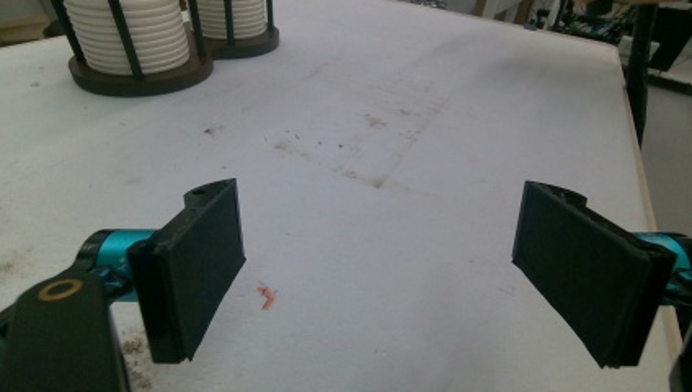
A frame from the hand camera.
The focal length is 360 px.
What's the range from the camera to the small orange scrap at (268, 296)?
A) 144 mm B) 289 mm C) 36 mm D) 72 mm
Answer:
A)
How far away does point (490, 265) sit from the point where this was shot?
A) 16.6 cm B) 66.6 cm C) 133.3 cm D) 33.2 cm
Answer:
A)
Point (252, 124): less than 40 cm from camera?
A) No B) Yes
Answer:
B)
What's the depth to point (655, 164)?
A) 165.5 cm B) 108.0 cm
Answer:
A)
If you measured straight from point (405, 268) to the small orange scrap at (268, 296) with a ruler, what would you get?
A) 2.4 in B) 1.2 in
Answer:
A)
